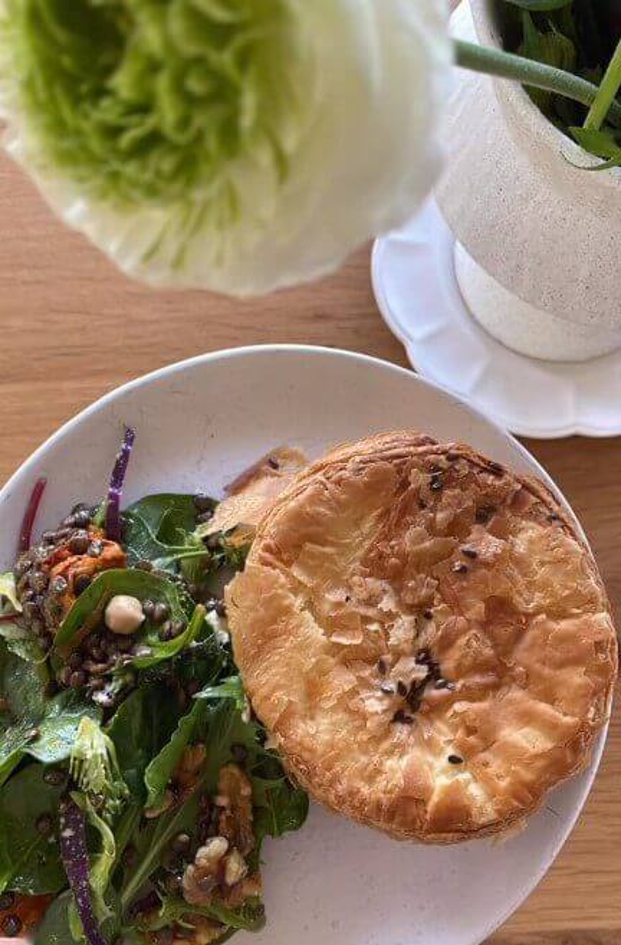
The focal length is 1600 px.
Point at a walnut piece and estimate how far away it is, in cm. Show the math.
Pixel: (236, 809)
Edge pixels: (230, 764), (243, 856)
Apparent size = sqrt((243 - 230)^2 + (856 - 764)^2) = 93 px
Physical size: about 3.2 cm
Distance from the camera = focal length * physical size / apparent size = 1600 * 3.2 / 93 = 55.1 cm
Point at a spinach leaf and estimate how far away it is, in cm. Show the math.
Pixel: (105, 593)
Edge pixels: (56, 635), (173, 581)
Apparent size = sqrt((173 - 56)^2 + (635 - 581)^2) = 129 px
Physical size: about 4.3 cm
Distance from the camera = focal length * physical size / apparent size = 1600 * 4.3 / 129 = 53.3 cm
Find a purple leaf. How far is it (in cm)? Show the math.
Pixel: (118, 486)
Edge pixels: (109, 538), (128, 427)
Apparent size = sqrt((128 - 109)^2 + (538 - 427)^2) = 113 px
Physical size: about 3.9 cm
Distance from the camera = focal length * physical size / apparent size = 1600 * 3.9 / 113 = 55.2 cm
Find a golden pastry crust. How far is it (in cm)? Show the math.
Pixel: (423, 639)
Edge pixels: (328, 455), (521, 820)
Apparent size = sqrt((521 - 328)^2 + (820 - 455)^2) = 413 px
Physical size: about 13.0 cm
Distance from the camera = focal length * physical size / apparent size = 1600 * 13.0 / 413 = 50.4 cm
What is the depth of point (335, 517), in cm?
50.4
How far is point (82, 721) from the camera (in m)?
0.527
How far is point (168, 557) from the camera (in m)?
0.557
